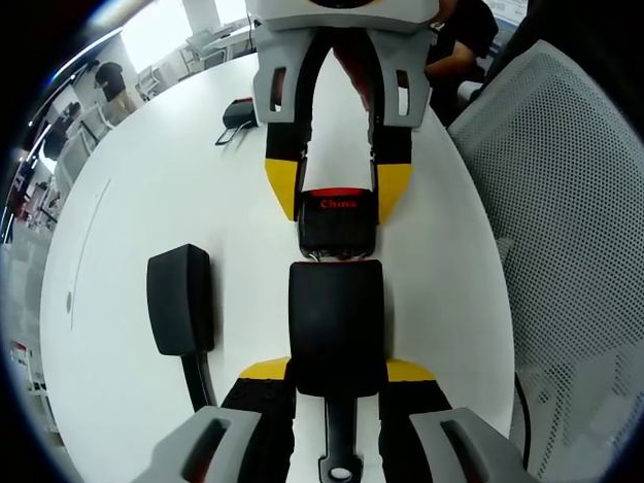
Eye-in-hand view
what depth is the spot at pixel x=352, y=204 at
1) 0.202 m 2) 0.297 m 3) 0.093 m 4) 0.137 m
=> 4
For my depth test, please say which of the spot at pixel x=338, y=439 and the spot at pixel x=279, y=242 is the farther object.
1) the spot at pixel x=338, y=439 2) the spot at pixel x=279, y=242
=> 2
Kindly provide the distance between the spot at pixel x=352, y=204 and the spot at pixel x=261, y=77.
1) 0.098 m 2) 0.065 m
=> 1
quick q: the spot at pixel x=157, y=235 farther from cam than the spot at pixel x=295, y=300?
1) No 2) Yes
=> 2
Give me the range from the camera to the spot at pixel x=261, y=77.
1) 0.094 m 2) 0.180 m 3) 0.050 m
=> 1
